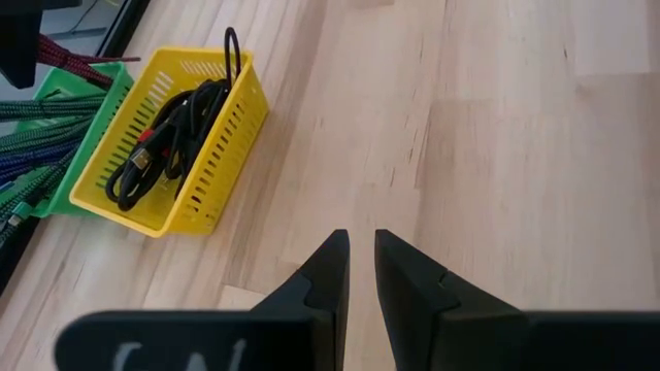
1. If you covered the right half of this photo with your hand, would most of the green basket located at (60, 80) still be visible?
yes
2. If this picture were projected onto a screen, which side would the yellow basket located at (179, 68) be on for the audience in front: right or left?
left
